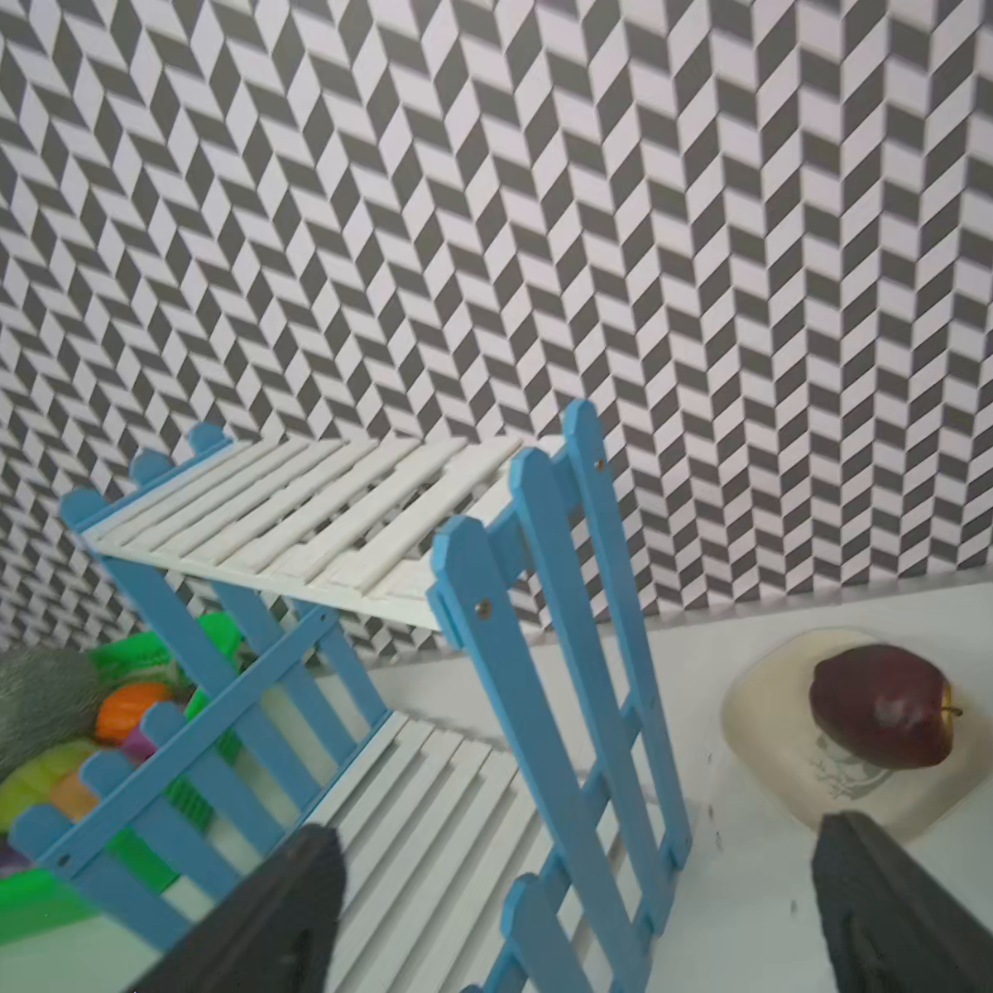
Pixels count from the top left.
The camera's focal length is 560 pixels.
required lateral move for the dark red apple ... Right
required lateral move for the cream plate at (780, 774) ... Right
the dark red apple along-axis offset from the gripper tips ... 19.9 cm
